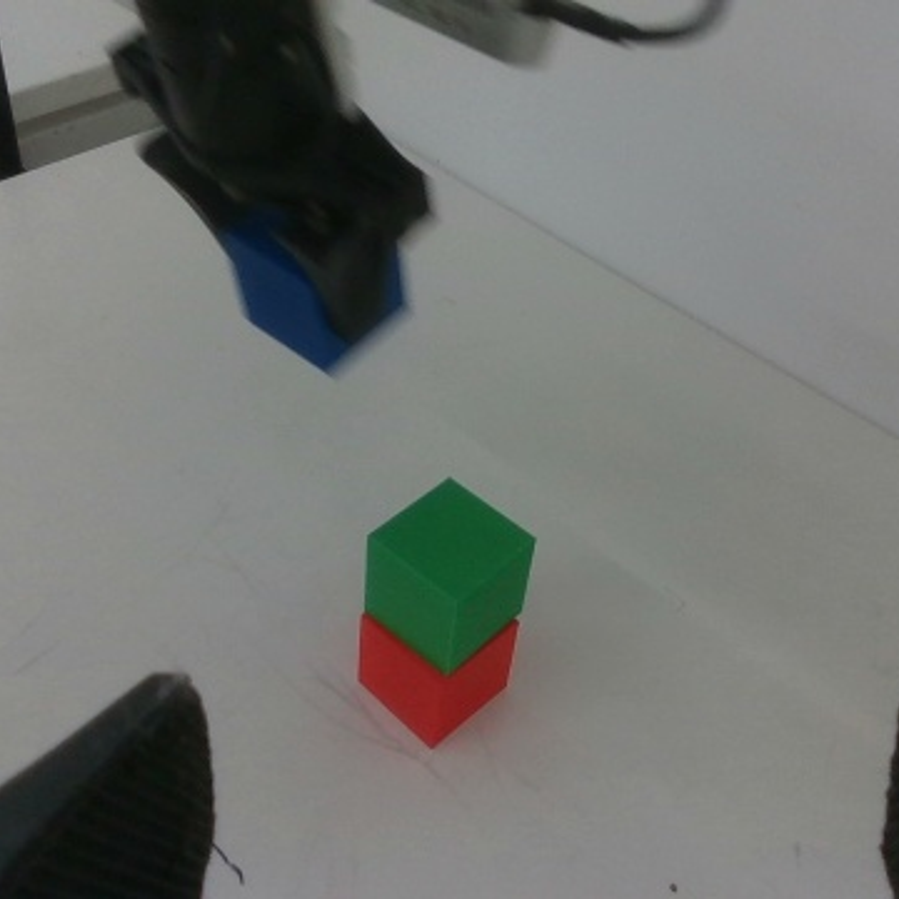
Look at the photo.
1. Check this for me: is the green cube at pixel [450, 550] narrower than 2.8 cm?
No
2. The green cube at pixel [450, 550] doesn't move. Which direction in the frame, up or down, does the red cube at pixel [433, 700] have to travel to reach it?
Up
